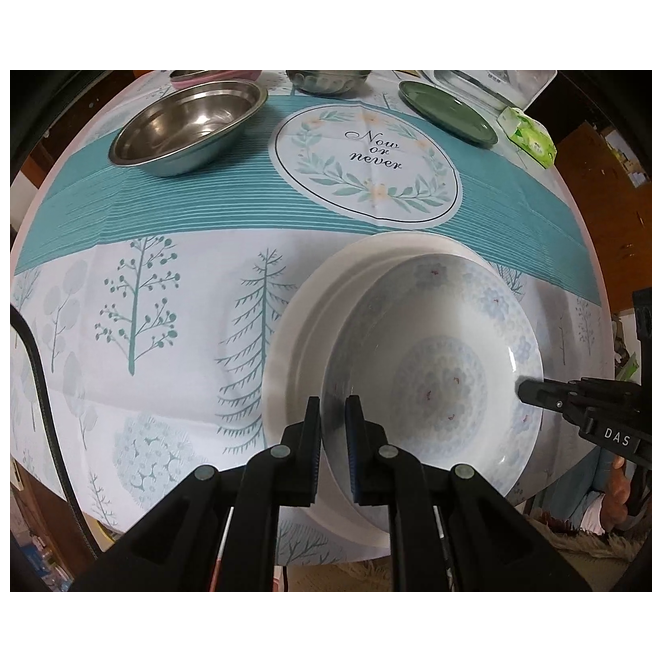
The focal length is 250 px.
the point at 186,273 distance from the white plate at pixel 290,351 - 3.7 inches
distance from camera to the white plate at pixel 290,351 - 5.3 inches
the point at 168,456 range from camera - 5.1 inches
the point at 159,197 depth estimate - 5.8 inches
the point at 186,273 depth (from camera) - 5.8 inches
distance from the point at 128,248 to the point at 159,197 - 2.1 inches
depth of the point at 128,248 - 5.5 inches
